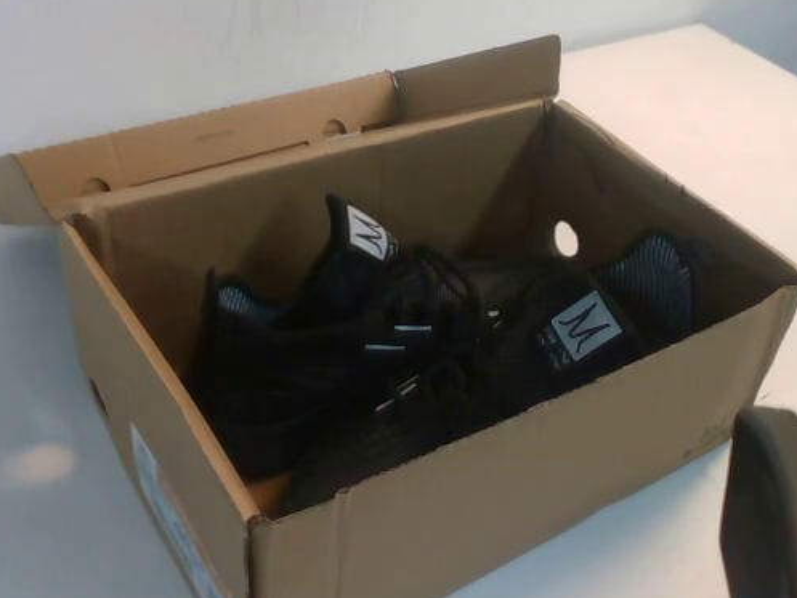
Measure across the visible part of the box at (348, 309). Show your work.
Real size ~ 34.2 cm
Opposite edges: (111, 433), (640, 157)
Size in the image = sqrt((640 - 111)**2 + (433 - 157)**2) = 597 px
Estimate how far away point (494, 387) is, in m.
0.481
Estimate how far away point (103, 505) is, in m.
0.507
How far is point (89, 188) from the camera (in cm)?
70.9
